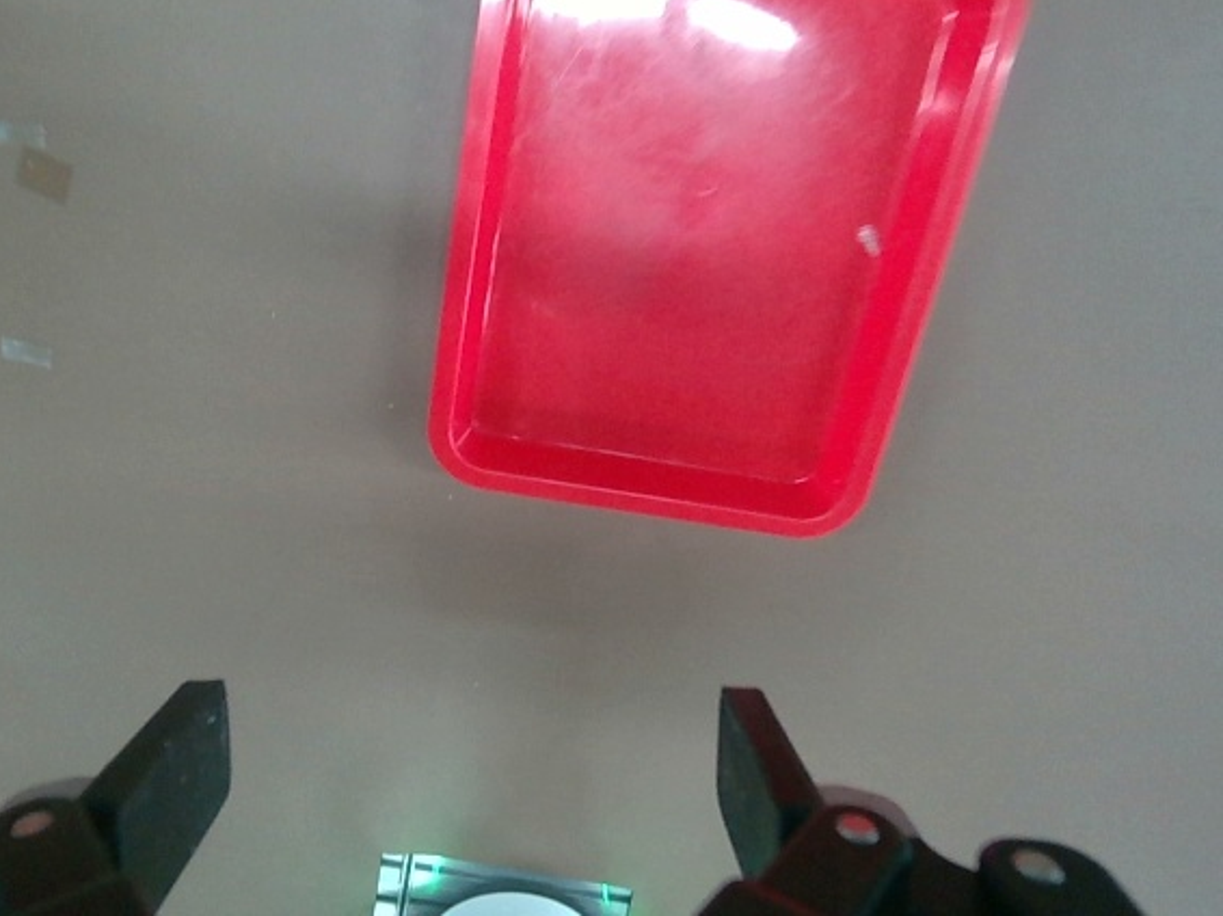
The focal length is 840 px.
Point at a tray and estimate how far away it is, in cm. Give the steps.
Location: (705, 245)
Edge pixels: (462, 163), (953, 239)
Apparent size = sqrt((953 - 462)**2 + (239 - 163)**2) = 497 px
Real size ~ 26.1 cm
Distance from the camera = focal length * real size / apparent size = 840 * 26.1 / 497 = 44.1 cm
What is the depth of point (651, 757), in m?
0.60
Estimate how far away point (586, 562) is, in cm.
54.8
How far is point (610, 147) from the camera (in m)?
0.46
